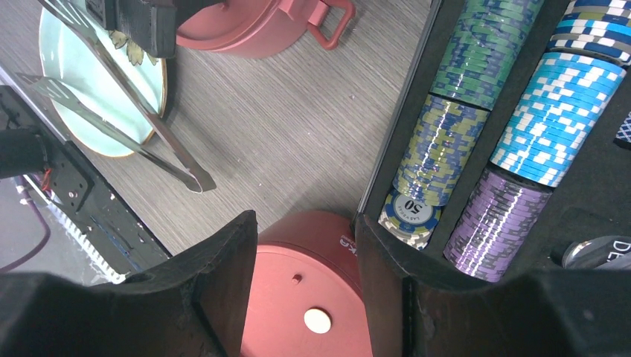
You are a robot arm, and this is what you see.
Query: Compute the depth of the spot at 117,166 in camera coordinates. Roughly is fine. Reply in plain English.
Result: Estimated at 413mm.
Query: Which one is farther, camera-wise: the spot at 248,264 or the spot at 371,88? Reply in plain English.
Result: That would be the spot at 371,88.
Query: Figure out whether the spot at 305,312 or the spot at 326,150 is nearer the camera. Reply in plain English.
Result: The spot at 305,312, I think.
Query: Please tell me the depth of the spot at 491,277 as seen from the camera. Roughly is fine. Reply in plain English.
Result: 208mm, roughly.
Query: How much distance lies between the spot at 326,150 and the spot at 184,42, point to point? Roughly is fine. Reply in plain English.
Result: It comes to 148mm.
